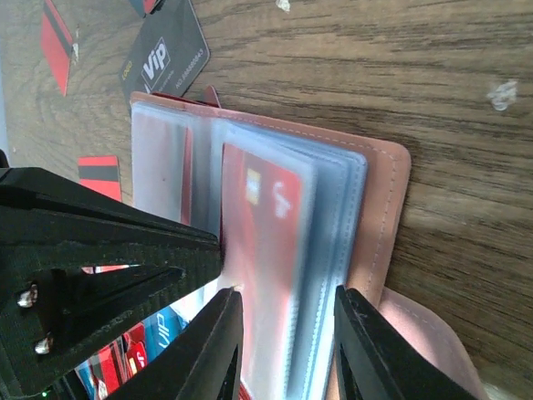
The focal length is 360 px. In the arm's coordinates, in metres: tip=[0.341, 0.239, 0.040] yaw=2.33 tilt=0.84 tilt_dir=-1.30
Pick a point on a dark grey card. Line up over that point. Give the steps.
Dark grey card: pixel (164, 53)
Where the gripper would land: (312, 298)
Gap right in the picture ≈ -0.106 m
Gap up in the picture ≈ 0.092 m
Picture right, in the arm's axes = (cos(yaw), sin(yaw)) = (cos(2.33), sin(2.33)) = (-0.688, 0.725)
Picture up, in the arm's axes = (-sin(yaw), cos(yaw)) = (-0.725, -0.688)
Move = gap right * picture right + gap up * picture up = -0.106 * (-0.688, 0.725) + 0.092 * (-0.725, -0.688) = (0.006, -0.140) m
Target = tip + move = (0.341, 0.239) + (0.006, -0.140) = (0.347, 0.099) m
Distance to move = sqrt(0.006^2 + (-0.140)^2) = 0.140 m
Lined up already (within 0.02 m)? 0.140 >= 0.02, so no
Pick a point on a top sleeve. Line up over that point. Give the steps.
Top sleeve: pixel (265, 226)
Where the gripper would land: (312, 298)
Gap right in the picture ≈ -0.018 m
Gap up in the picture ≈ 0.019 m
Picture right, in the arm's axes = (cos(yaw), sin(yaw)) = (cos(2.33), sin(2.33)) = (-0.688, 0.725)
Picture up, in the arm's axes = (-sin(yaw), cos(yaw)) = (-0.725, -0.688)
Move = gap right * picture right + gap up * picture up = -0.018 * (-0.688, 0.725) + 0.019 * (-0.725, -0.688) = (-0.001, -0.026) m
Target = tip + move = (0.341, 0.239) + (-0.001, -0.026) = (0.340, 0.213) m
Distance to move = sqrt((-0.001)^2 + (-0.026)^2) = 0.026 m
Lined up already (within 0.02 m)? 0.026 >= 0.02, so no
